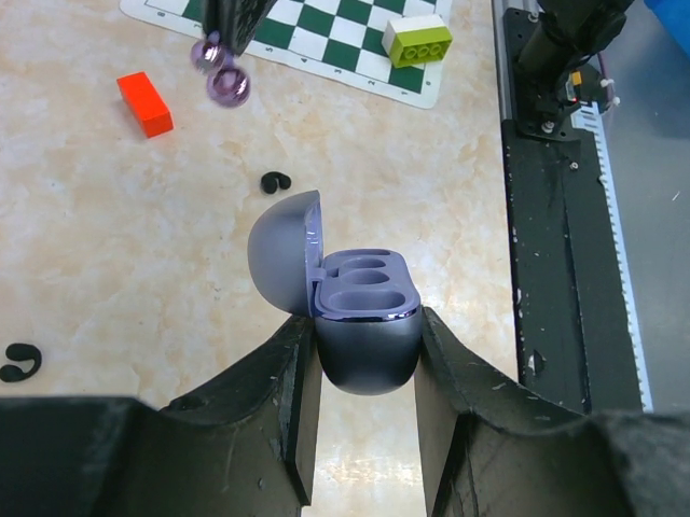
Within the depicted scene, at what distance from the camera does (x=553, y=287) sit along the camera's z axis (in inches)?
17.38

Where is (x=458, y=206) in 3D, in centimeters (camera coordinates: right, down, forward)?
(11.4, -5.2, 46.0)

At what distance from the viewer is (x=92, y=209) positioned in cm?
38.9

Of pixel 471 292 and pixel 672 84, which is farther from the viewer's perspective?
pixel 672 84

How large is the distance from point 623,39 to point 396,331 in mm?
697

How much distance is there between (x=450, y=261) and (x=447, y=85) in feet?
0.707

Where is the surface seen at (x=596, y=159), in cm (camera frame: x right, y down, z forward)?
(28.6, -11.2, 51.4)

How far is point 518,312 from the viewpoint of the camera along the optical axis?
16.85 inches

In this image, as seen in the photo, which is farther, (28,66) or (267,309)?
(28,66)

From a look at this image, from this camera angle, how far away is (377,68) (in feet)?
1.661

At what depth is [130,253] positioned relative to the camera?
1.249ft

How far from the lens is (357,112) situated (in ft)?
1.573

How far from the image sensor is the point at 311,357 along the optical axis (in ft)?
0.391

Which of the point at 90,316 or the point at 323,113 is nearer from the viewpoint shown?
the point at 90,316

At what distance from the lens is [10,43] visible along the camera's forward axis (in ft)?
1.420

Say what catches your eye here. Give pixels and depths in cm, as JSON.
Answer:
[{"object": "lilac-grey charging case", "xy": [366, 323], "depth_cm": 10.7}]

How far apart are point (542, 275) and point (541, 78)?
0.235 meters

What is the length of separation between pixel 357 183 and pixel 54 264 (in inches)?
10.26
